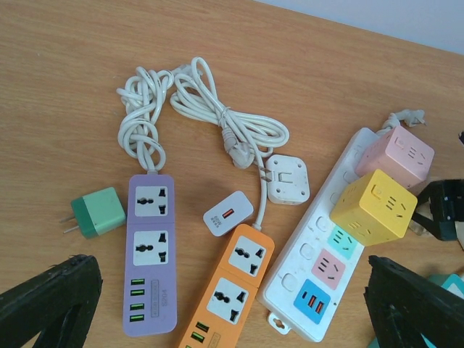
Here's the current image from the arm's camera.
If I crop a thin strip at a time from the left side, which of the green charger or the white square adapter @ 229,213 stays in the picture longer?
The white square adapter
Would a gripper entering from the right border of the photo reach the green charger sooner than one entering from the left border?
No
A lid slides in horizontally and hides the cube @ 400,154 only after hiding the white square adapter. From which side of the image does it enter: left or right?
Left
